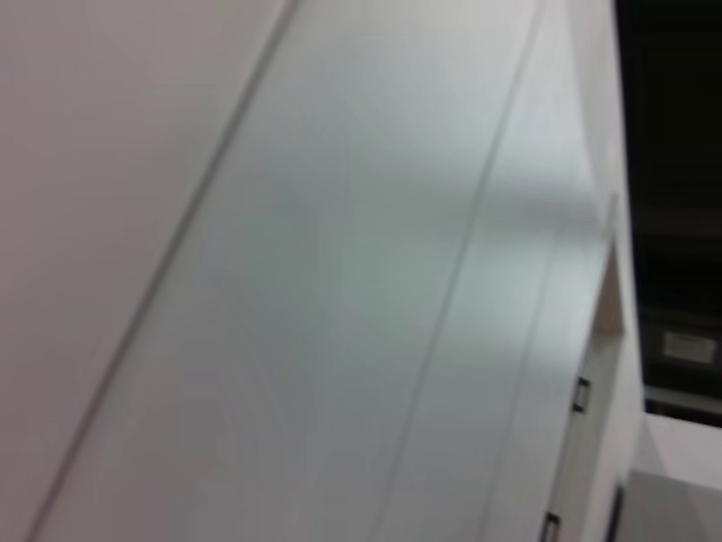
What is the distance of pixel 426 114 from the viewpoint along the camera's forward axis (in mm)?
414

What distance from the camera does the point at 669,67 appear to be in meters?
1.497

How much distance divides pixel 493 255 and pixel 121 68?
15.84 inches

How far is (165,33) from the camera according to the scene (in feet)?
0.752

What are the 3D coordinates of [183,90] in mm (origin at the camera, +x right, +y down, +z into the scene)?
(-59, -63, 239)

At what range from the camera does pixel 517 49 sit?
53.8cm

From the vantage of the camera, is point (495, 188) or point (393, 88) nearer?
point (393, 88)

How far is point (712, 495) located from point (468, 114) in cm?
134.0

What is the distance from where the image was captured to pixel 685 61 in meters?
1.480

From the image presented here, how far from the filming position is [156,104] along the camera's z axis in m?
0.230

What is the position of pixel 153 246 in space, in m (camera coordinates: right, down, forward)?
(-0.069, -0.009, 0.238)

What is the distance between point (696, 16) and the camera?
1411 millimetres

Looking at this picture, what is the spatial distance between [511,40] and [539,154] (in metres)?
0.144

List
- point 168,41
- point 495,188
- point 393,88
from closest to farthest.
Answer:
point 168,41 < point 393,88 < point 495,188

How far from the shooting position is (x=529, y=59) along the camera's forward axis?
1.870ft

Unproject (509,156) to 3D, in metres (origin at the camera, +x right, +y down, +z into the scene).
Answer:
(0.127, -0.096, 0.563)

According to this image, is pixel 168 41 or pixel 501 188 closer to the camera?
pixel 168 41

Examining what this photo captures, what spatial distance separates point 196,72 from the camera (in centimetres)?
24.4

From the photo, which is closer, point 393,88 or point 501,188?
point 393,88

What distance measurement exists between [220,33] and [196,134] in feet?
0.126

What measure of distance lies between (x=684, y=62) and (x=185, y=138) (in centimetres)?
150.9

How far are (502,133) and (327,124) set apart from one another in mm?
259

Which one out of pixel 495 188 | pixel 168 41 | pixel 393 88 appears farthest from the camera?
pixel 495 188
